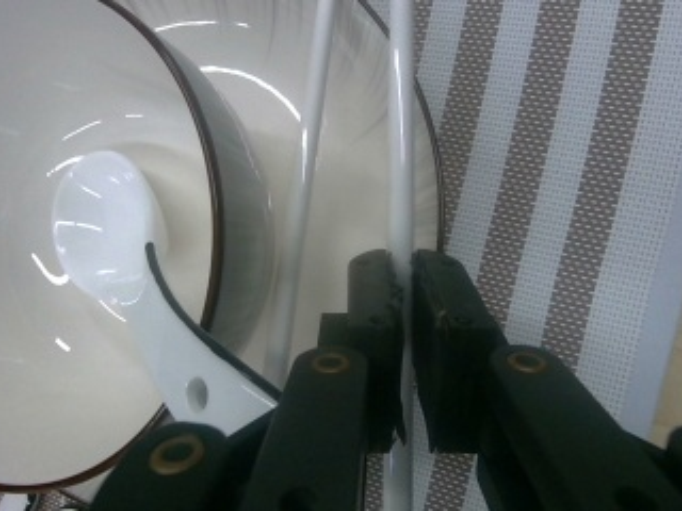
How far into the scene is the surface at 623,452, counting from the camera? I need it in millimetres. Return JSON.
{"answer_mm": 51}
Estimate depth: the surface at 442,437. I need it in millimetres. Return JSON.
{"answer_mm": 76}
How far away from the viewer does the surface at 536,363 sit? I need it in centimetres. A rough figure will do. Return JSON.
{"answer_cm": 7}
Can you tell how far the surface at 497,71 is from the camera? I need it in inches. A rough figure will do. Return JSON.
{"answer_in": 6}
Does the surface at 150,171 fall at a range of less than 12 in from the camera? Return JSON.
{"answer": true}
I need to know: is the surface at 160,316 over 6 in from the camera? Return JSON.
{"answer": false}
